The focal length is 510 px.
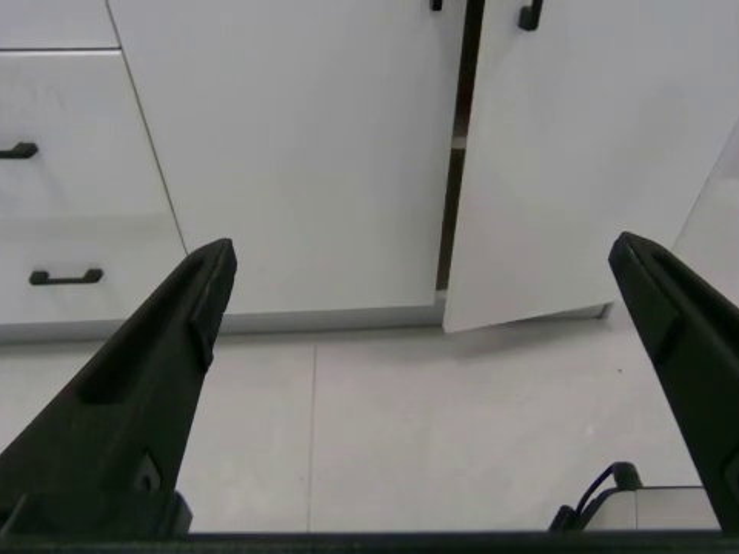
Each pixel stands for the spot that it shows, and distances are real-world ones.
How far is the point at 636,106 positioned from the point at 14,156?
2.574ft

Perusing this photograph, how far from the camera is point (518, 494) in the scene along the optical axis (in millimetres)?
733

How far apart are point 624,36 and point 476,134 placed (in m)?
0.203

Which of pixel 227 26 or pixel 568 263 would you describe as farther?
pixel 568 263

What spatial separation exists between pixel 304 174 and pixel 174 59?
0.203 m

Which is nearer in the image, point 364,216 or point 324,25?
point 324,25

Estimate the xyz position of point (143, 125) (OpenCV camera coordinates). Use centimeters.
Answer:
(-27.9, -18.7, 64.1)

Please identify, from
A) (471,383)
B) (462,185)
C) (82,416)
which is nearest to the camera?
(82,416)

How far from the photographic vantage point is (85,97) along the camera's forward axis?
0.614m

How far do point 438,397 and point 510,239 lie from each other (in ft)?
0.960

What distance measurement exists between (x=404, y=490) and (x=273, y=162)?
1.657ft

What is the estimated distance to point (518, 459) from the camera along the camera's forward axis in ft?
2.531

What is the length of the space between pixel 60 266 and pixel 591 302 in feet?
2.839

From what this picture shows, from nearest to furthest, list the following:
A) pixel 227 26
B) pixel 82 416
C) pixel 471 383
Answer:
1. pixel 82 416
2. pixel 227 26
3. pixel 471 383

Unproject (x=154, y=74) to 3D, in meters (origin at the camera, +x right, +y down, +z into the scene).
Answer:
(-0.250, -0.236, 0.604)

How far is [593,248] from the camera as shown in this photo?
0.795 metres

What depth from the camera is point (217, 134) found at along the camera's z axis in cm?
65.5

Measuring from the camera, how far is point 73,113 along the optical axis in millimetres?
625

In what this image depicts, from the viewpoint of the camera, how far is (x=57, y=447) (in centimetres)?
7.4

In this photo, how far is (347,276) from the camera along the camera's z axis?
2.674 ft

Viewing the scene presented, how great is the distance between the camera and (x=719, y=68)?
0.619 metres

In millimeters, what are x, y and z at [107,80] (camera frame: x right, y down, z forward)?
(-305, -228, 604)

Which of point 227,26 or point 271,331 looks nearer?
point 227,26
